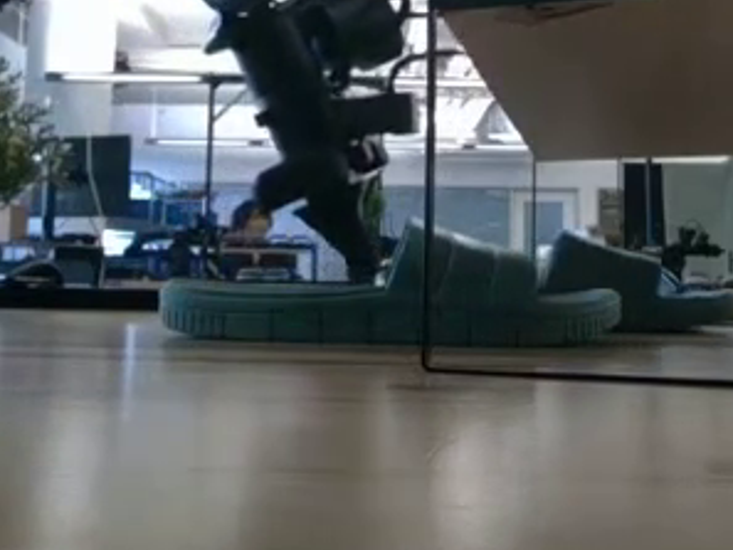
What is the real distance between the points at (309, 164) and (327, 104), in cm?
7.9
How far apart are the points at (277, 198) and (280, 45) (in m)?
0.128
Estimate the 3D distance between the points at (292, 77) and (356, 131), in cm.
6.3
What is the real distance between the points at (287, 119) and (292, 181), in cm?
8.0
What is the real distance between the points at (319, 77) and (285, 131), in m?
0.049
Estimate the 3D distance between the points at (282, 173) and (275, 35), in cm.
12.1
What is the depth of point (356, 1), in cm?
64.7
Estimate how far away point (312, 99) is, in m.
0.600
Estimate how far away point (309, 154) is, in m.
0.537
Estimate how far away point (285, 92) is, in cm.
60.0
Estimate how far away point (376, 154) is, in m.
0.677
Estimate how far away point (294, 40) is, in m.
0.605
